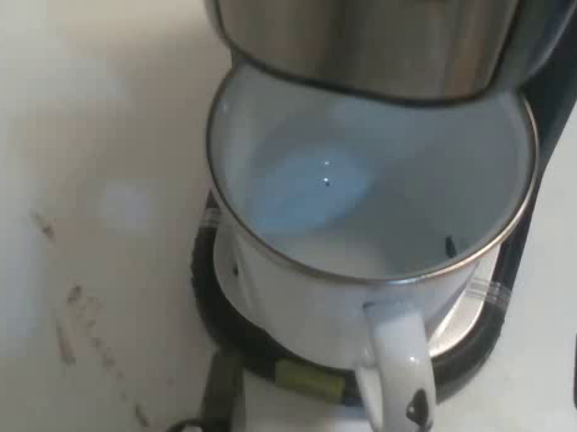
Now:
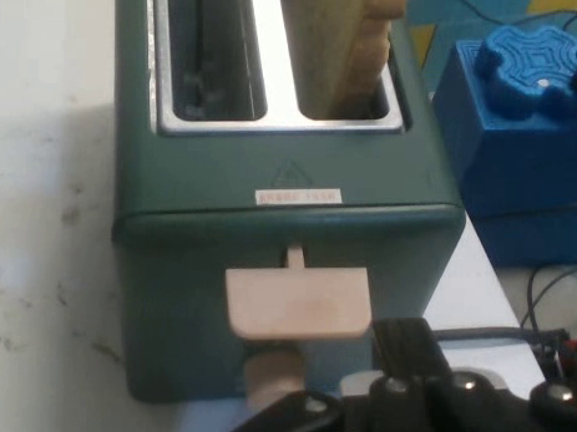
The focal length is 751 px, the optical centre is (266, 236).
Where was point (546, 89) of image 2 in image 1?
out of view
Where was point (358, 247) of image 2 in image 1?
out of view
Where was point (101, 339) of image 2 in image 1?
out of view
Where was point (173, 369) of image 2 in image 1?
out of view
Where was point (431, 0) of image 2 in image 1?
out of view
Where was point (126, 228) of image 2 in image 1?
out of view
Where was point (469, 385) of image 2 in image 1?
on the gripper
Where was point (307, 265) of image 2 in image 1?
out of view
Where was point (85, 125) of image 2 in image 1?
out of view
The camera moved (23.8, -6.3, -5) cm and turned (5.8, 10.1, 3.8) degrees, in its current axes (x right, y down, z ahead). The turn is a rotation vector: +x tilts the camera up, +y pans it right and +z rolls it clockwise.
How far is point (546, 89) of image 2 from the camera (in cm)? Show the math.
Match in image 1: out of view, so can't triangulate
Depth by eye ≈ 85.4 cm
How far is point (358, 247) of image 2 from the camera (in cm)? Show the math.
Match in image 1: out of view, so can't triangulate
Depth by eye ≈ 27.7 cm
